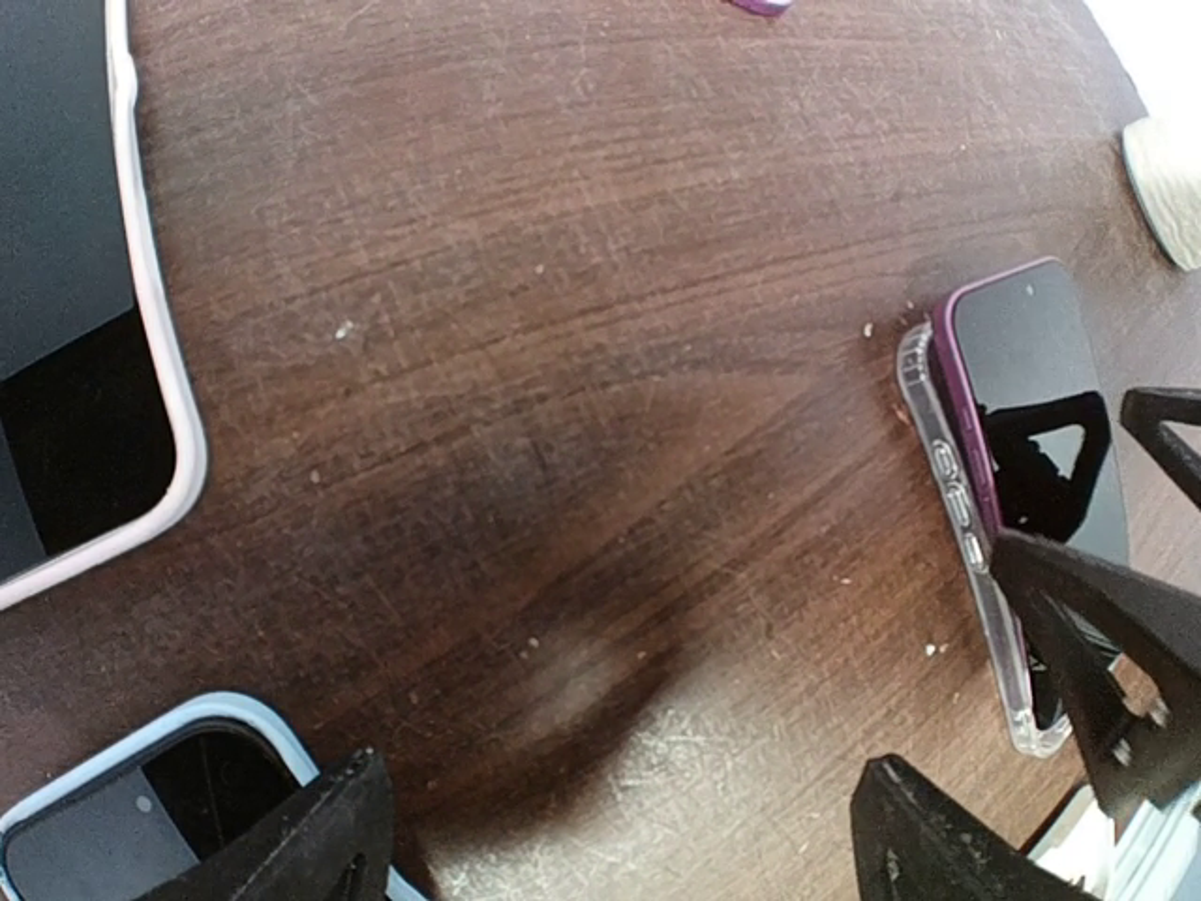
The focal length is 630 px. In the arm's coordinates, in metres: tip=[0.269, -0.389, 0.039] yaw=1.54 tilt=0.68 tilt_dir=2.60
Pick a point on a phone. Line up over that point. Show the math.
Phone: at (102, 442)
Spot straight below the gripper: (571, 750)
Offset right in the picture ~ -0.091 m
Offset up in the picture ~ 0.054 m
Picture right, in the arm's axes = (cos(yaw), sin(yaw)) = (cos(1.54), sin(1.54)) = (0.031, 1.000)
Picture up, in the arm's axes = (-sin(yaw), cos(yaw)) = (-1.000, 0.031)
Move = offset right * picture right + offset up * picture up = -0.091 * (0.031, 1.000) + 0.054 * (-1.000, 0.031) = (-0.057, -0.089) m
Goal = tip + move = (0.269, -0.389) + (-0.057, -0.089) = (0.212, -0.478) m
Length of the move = sqrt((-0.057)**2 + (-0.089)**2) = 0.106 m
Lined up to begin with (within 0.02 m)? 0.106 >= 0.02, so no
